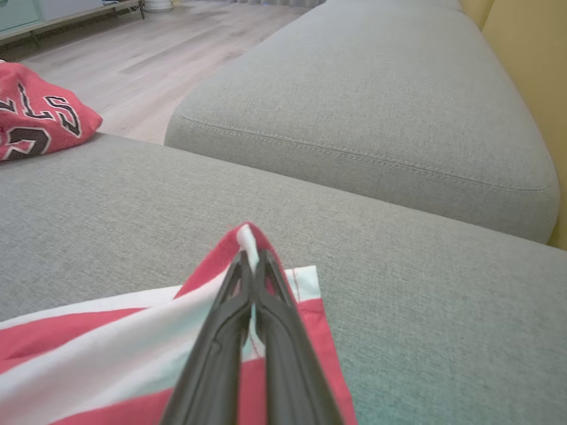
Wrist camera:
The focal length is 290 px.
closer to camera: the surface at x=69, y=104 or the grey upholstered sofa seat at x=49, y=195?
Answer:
grey upholstered sofa seat at x=49, y=195
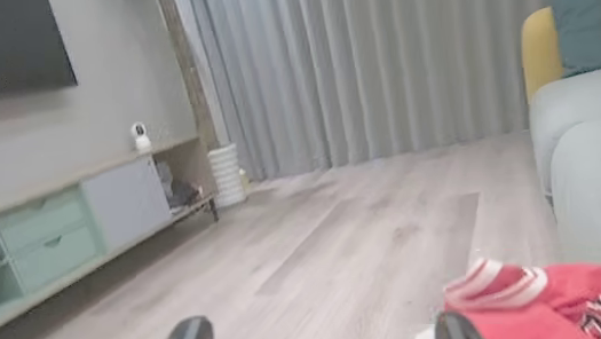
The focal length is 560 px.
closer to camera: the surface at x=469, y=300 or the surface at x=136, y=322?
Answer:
surface at x=469, y=300
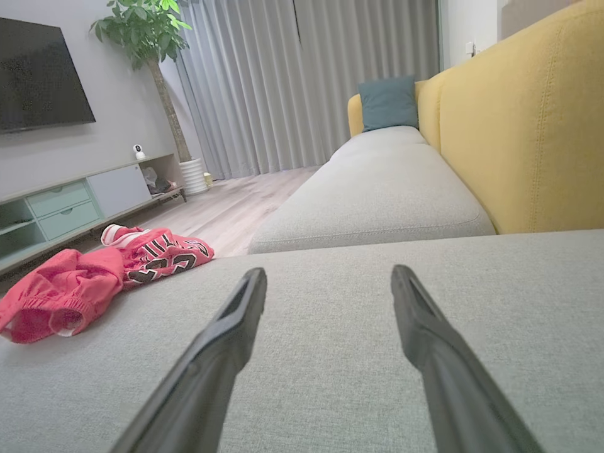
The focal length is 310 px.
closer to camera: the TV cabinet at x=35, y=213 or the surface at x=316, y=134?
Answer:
TV cabinet at x=35, y=213
